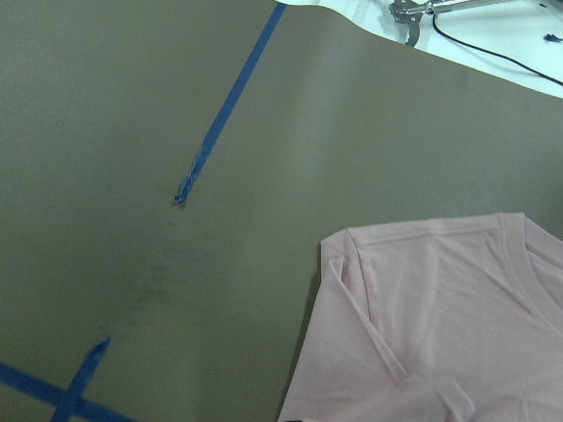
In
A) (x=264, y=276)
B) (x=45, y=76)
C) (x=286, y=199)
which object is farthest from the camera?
(x=45, y=76)

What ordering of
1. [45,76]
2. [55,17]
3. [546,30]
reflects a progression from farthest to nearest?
[546,30], [55,17], [45,76]

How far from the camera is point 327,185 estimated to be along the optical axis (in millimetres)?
375

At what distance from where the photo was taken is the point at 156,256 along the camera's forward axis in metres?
0.33

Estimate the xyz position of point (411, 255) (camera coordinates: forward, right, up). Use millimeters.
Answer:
(355, 101, -34)

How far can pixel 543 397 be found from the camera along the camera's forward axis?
31.8cm

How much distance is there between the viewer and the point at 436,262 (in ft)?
1.16

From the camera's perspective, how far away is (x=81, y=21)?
0.42 m

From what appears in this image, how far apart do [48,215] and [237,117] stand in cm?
17.0

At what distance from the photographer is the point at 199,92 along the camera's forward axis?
0.40m

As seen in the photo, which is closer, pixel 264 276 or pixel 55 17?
pixel 264 276

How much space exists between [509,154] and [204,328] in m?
0.31

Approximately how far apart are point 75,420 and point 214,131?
0.23 metres

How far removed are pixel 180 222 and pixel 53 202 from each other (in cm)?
9.5

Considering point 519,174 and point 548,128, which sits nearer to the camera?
point 519,174

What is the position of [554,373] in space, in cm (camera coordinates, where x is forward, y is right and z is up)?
(32.7, 19.4, -11.5)

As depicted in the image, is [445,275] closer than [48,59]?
Yes

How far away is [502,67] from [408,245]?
0.41 m

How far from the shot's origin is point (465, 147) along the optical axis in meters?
0.41

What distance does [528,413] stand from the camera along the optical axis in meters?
0.31

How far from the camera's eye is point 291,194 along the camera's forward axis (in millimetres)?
366

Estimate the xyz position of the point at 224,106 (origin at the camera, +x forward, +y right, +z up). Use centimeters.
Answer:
(39.8, -5.0, 9.2)

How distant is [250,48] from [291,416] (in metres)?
0.32
